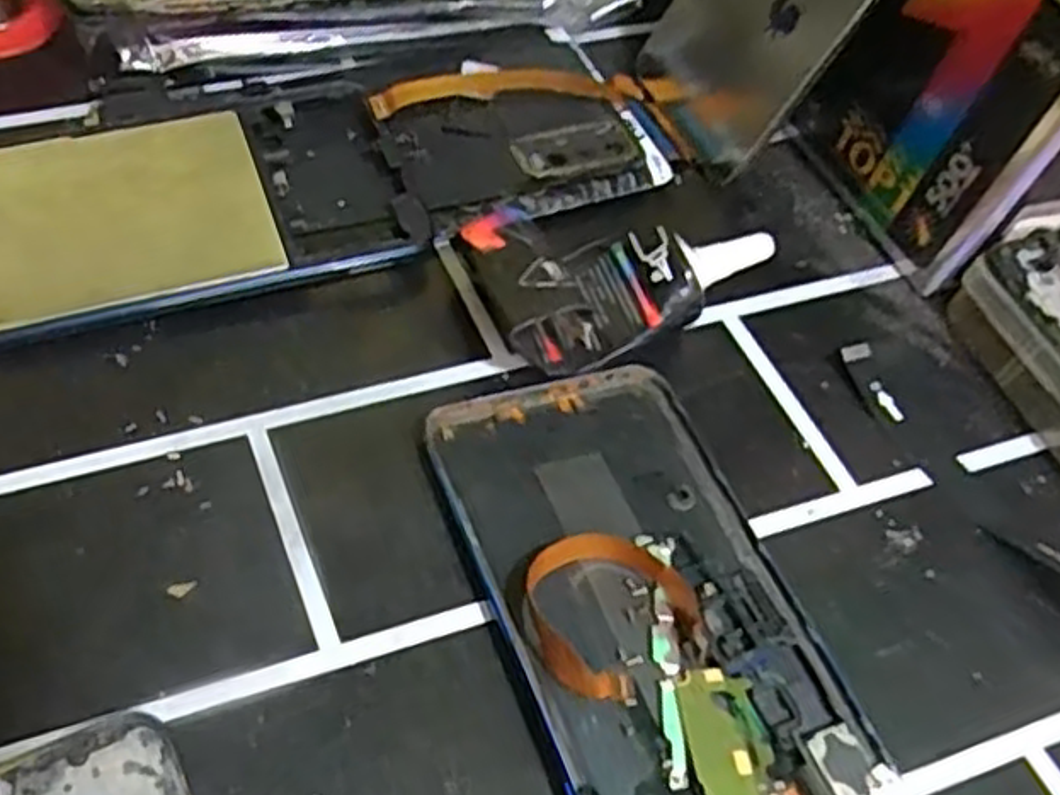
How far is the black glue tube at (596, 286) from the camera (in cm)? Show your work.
Endpoints: (458, 234), (776, 253)
Real span ≈ 9.4 cm
Apparent span = √((776 − 458)² + (253 − 234)²) = 319 px
Focal length ≈ 990 px
Depth = focal length × real span / apparent span = 990 × 9.4 / 319 = 29.2 cm
